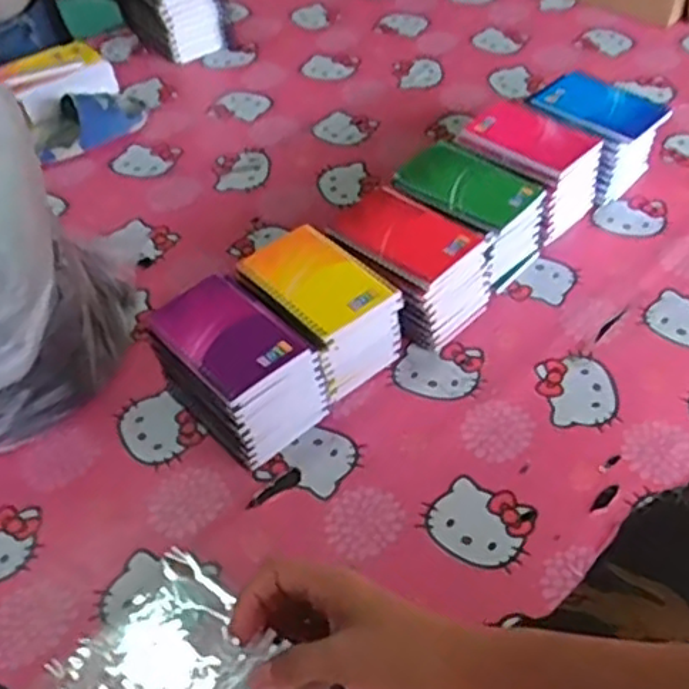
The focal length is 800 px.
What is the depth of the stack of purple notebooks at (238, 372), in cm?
69.6
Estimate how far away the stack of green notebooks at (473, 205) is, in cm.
84.2
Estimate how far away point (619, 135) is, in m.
0.875
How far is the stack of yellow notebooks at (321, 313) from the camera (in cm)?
74.2
